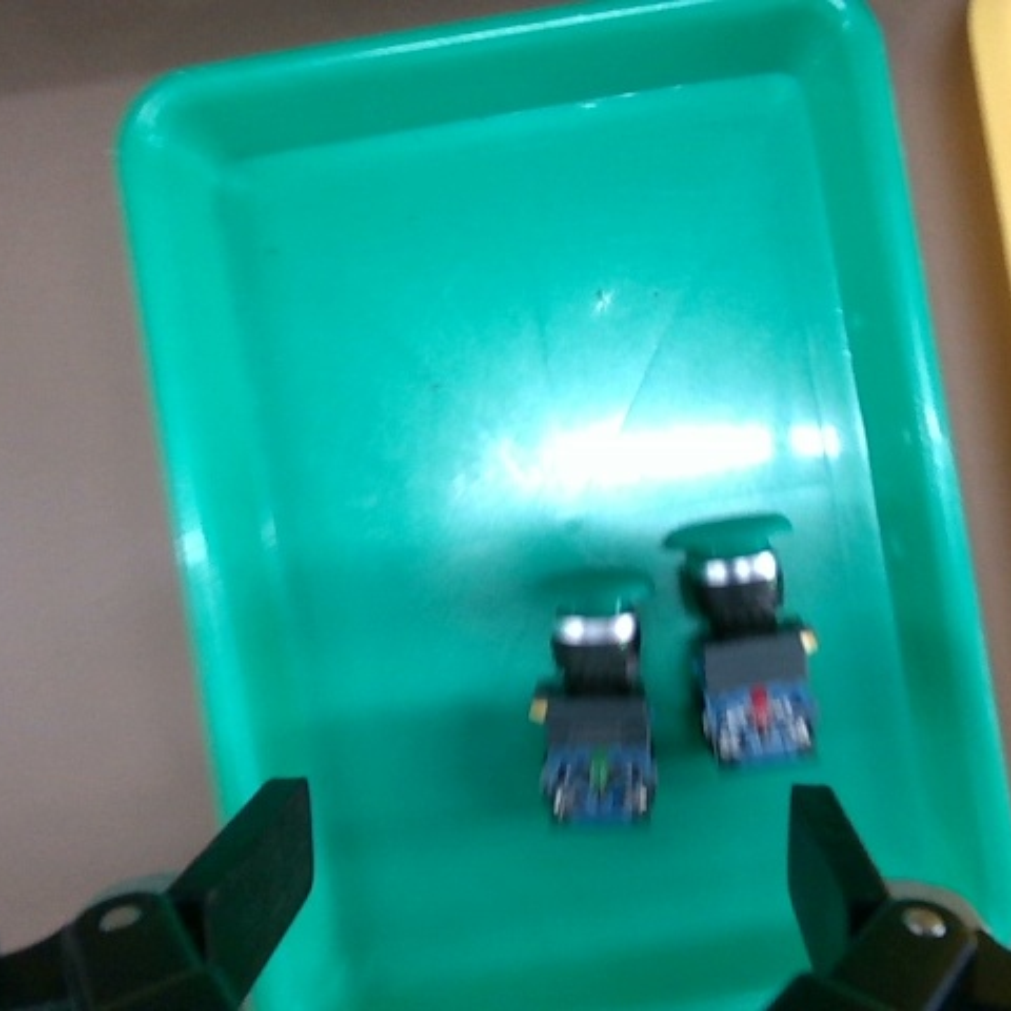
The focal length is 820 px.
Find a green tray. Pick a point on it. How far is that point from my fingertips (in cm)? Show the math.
Where the fingertips would meet: pixel (558, 805), depth ≈ 16.4 cm
Green tray: pixel (514, 295), depth ≈ 28.7 cm
Forward = object depth - fingertip depth = 28.7 - 16.4 = 12.3 cm
Right of the fingertips ≈ -2.3 cm
Down from the fingertips ≈ -13.5 cm
Distance = √(forward² + right² + down²) = √(12.3² + (-2.3)² + (-13.5)²) = 18.4 cm
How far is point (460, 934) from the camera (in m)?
0.28
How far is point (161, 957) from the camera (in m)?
0.10
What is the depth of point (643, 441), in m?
0.29
